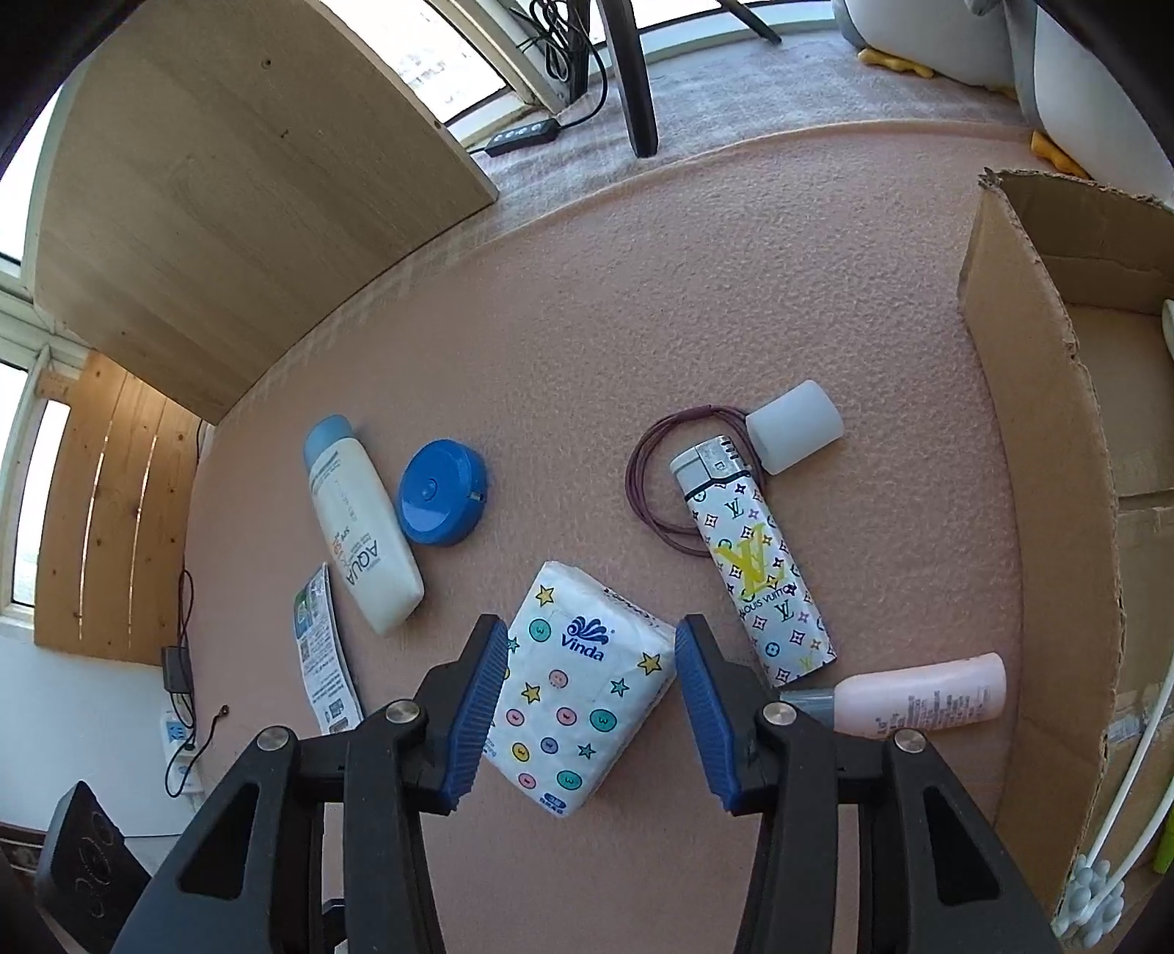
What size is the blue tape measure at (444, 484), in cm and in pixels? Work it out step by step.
Physical size ≈ 4.9 cm
Edges: (427, 545), (458, 441)
Size in the image = sqrt((458 - 427)^2 + (545 - 441)^2) = 109 px
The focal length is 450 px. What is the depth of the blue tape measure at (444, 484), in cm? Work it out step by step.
Depth = focal length * physical size / size in the image = 450 * 4.9 / 109 = 20.2 cm
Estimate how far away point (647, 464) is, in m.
0.16
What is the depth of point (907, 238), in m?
0.13
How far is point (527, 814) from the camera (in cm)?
15.7
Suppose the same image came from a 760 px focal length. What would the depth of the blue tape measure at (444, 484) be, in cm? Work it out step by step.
Depth = focal length * physical size / size in the image = 760 * 4.9 / 109 = 34.2 cm
